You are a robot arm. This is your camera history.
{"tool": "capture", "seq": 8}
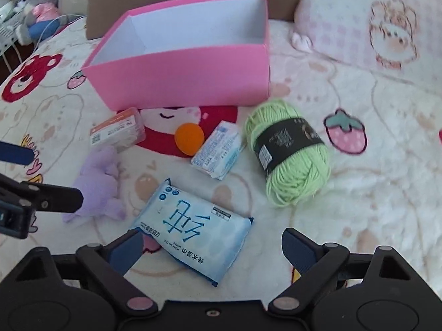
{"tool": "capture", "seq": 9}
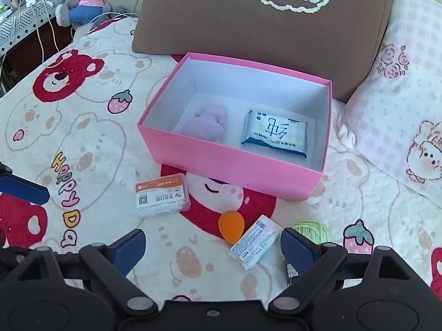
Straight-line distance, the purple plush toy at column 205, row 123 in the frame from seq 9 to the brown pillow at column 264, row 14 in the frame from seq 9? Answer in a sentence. The distance separating the purple plush toy at column 205, row 123 in the frame from seq 9 and the brown pillow at column 264, row 14 in the frame from seq 9 is roughly 10.7 inches.
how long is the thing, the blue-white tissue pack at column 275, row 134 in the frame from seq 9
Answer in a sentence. Based on the photo, the length of the blue-white tissue pack at column 275, row 134 in the frame from seq 9 is estimated at 4.8 inches.
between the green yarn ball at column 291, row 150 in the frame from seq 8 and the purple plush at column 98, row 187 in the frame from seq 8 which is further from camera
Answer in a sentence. In terms of distance to the camera, between the green yarn ball at column 291, row 150 in the frame from seq 8 and the purple plush at column 98, row 187 in the frame from seq 8 the larger belongs to the purple plush.
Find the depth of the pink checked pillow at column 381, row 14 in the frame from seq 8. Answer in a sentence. Along the camera's viewing axis, the pink checked pillow at column 381, row 14 in the frame from seq 8 is 11.4 inches out.
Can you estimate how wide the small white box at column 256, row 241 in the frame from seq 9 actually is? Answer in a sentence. Side to side, the width of the small white box at column 256, row 241 in the frame from seq 9 is about 1.7 inches.
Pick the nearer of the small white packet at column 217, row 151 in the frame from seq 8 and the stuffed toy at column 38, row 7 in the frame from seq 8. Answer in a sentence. Between the small white packet at column 217, row 151 in the frame from seq 8 and the stuffed toy at column 38, row 7 in the frame from seq 8, the one closer to the camera is the small white packet.
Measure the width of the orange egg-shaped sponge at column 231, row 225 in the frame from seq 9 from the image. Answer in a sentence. The true width of the orange egg-shaped sponge at column 231, row 225 in the frame from seq 9 is 1.6 inches.
